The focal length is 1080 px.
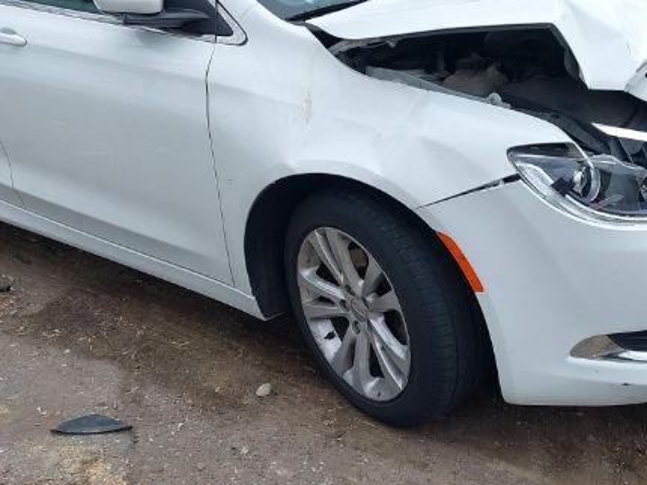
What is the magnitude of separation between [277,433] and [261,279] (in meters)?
0.47

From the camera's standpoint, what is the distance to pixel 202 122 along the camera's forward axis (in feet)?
10.8

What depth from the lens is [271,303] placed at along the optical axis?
3.46m

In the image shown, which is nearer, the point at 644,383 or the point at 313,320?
the point at 644,383

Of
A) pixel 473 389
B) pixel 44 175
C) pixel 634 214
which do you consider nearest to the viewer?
pixel 634 214

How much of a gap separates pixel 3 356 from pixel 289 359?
3.52ft

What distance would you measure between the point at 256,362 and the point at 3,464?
0.88 m

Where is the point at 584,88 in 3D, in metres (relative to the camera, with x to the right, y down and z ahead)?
(0.75, -0.44, 3.04)

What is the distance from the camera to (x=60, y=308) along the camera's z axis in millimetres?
4322

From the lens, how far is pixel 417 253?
2.88 meters

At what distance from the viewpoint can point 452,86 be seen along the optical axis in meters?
3.11

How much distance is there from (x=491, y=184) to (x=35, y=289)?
2454mm

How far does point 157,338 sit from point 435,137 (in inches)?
64.2

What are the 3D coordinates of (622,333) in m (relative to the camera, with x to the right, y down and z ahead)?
(0.75, 0.23, 2.70)

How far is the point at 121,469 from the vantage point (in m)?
3.28

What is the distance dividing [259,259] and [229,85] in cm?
56

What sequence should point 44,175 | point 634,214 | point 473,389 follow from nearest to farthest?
point 634,214 < point 473,389 < point 44,175

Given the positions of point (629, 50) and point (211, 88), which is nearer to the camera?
point (629, 50)

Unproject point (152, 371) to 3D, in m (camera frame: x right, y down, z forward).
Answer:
(-0.59, 0.44, 3.78)

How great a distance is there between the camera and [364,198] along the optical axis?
2.97 meters

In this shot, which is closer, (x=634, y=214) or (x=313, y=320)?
(x=634, y=214)

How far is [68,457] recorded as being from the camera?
3.36m

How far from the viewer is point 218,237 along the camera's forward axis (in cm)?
341
